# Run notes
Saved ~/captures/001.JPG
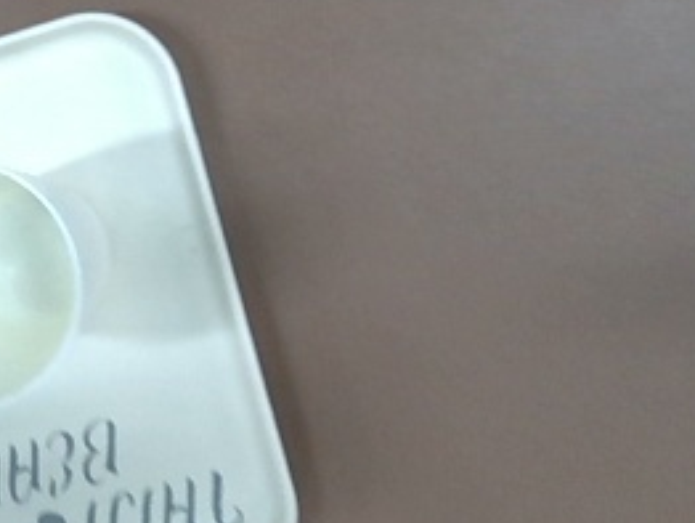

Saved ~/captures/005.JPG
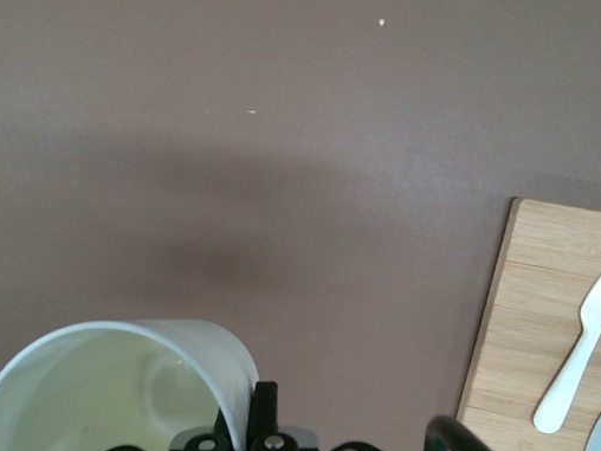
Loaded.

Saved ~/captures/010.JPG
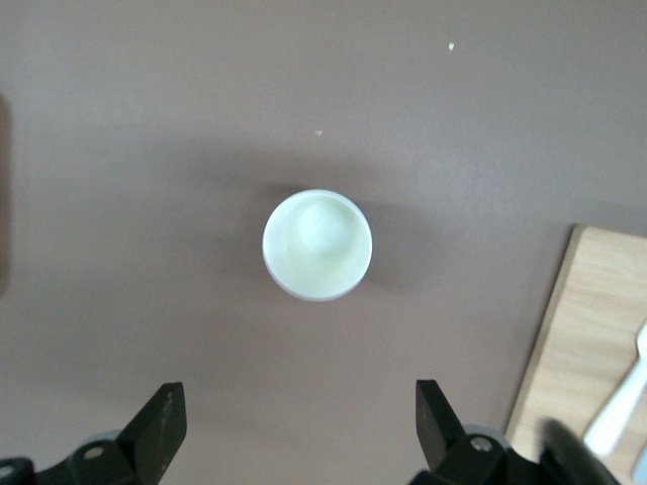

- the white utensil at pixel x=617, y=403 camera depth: 329 millimeters
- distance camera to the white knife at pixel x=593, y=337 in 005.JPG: 378 millimeters
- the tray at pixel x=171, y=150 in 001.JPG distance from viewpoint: 373 millimeters
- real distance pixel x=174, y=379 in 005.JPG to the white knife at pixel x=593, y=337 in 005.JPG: 342 millimeters
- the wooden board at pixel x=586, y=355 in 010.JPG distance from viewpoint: 327 millimeters
